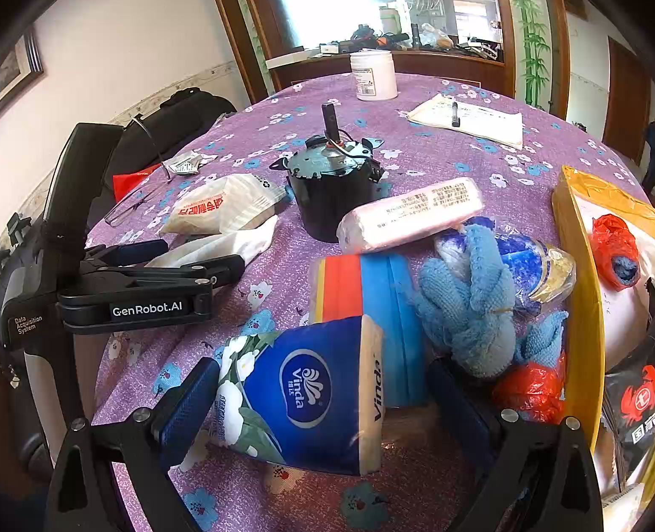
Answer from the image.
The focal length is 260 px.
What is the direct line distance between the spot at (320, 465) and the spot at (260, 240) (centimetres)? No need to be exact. approximately 15 cm
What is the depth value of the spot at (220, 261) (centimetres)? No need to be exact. approximately 16 cm
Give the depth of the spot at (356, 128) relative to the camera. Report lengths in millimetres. approximately 333 mm
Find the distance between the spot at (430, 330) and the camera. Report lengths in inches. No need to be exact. approximately 4 in
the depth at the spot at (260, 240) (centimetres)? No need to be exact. approximately 18 cm
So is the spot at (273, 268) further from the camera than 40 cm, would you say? no
